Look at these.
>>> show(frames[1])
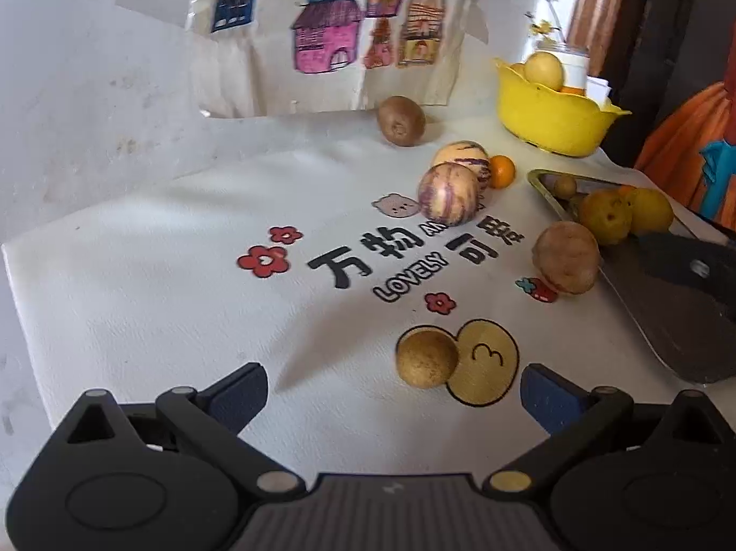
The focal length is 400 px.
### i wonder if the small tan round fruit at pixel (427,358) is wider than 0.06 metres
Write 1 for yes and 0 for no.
0

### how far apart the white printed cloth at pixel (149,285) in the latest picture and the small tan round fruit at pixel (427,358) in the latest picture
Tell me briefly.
Best guess: 0.153 metres.

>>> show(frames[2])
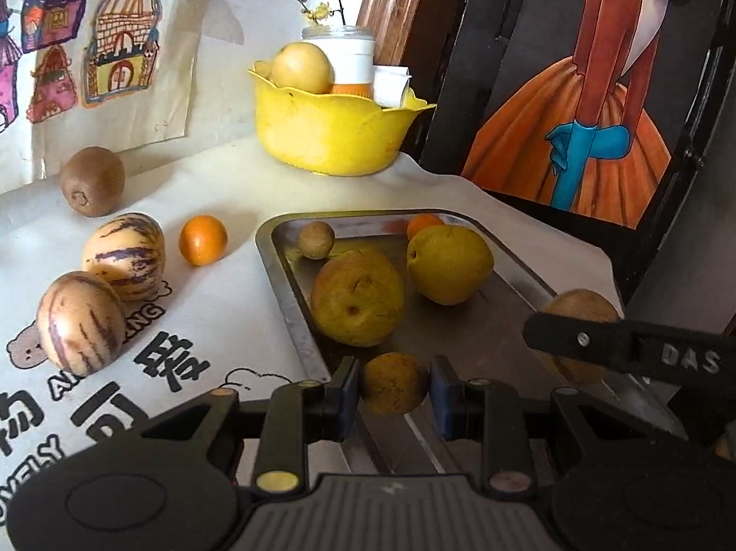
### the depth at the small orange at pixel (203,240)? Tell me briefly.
Looks like 0.231 metres.

